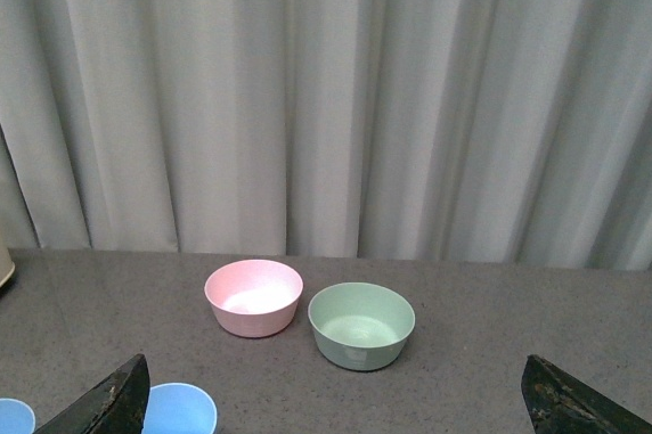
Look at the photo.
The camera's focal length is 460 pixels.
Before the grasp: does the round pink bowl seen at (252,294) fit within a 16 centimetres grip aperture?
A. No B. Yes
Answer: B.
